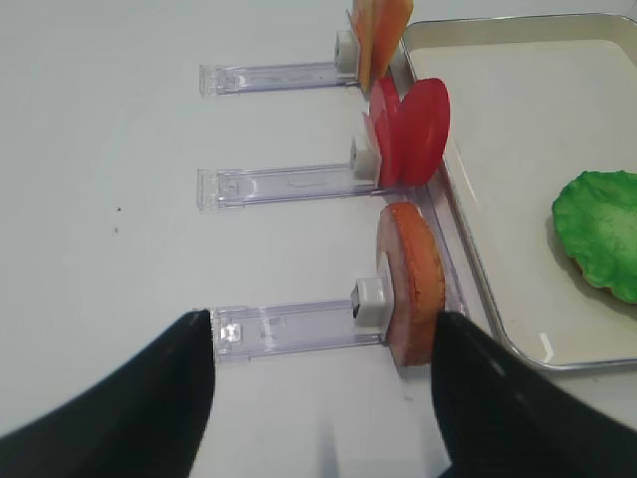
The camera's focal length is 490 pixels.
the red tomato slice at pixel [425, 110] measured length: 7.7 cm.
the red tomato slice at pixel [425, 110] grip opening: 3.5 cm.
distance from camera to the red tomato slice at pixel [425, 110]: 34.1 cm.
